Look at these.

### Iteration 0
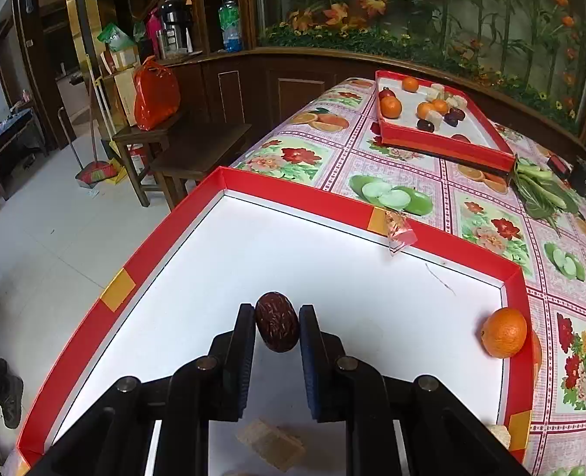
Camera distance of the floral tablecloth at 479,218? Approximately 0.229 m.
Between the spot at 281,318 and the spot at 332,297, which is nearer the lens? The spot at 281,318 is closer to the camera.

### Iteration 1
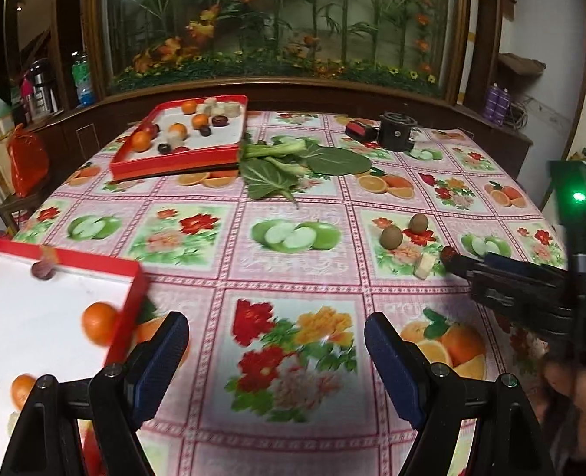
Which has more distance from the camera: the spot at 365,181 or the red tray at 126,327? Farther: the spot at 365,181
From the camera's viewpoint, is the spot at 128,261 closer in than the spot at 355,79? yep
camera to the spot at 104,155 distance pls 0.380 m or so.
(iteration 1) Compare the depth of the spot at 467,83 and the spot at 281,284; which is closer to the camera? The spot at 281,284 sits closer.
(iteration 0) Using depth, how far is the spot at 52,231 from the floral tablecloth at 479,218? Close to 2.125 m.
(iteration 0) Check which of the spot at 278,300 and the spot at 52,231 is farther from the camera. The spot at 52,231, I'd say.
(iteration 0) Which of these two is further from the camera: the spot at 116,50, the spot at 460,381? It's the spot at 116,50.
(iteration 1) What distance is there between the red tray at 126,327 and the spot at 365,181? approx 0.324 m
